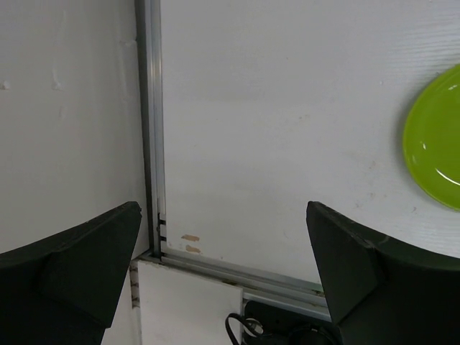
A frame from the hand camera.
[INFO] lateral gap from the jaws to the green plate located at column 432, row 131 (cm): right: 20.6
[INFO] the green plate located at column 432, row 131 along-axis offset from the jaw tips (cm): 12.7
